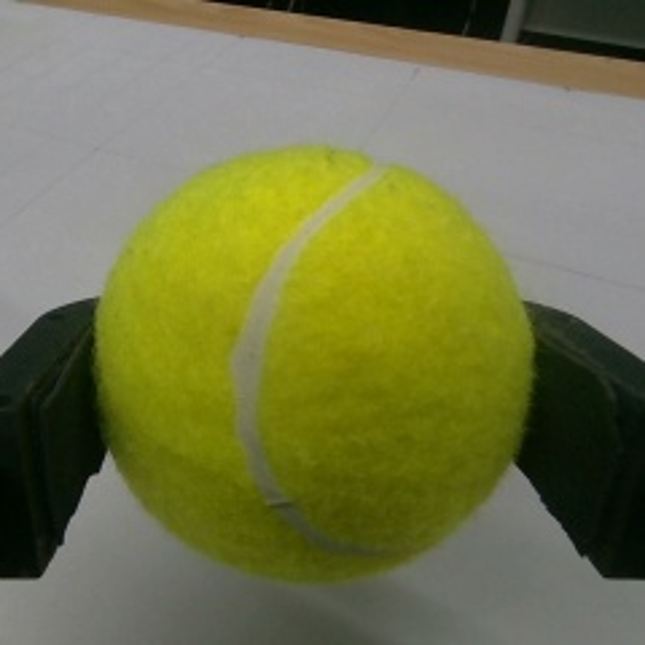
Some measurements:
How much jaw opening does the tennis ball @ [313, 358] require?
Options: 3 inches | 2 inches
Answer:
2 inches
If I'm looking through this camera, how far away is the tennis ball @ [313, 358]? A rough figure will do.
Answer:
2 inches.
